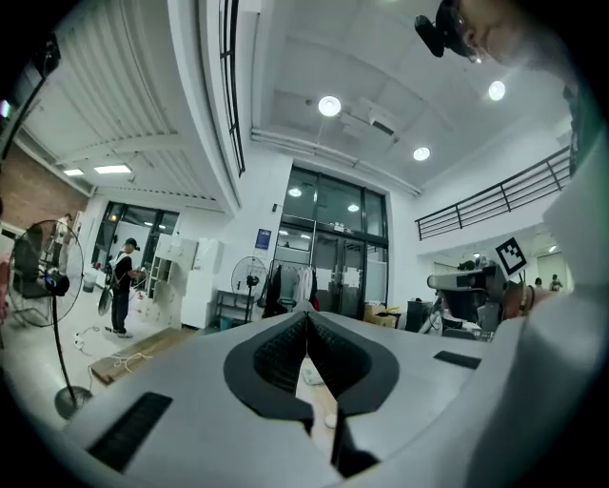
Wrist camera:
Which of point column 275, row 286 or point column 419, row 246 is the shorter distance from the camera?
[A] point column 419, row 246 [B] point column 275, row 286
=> [B]
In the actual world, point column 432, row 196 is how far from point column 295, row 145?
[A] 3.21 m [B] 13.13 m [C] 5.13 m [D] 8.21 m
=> [C]
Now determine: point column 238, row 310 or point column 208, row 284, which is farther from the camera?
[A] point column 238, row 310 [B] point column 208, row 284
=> [A]
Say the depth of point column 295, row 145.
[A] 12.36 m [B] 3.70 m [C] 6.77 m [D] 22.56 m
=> [B]
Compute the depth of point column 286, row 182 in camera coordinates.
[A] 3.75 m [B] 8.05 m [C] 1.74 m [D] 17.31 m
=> [A]
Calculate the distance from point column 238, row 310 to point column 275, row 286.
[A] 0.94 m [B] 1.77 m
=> [A]
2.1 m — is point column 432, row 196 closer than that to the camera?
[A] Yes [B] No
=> [B]
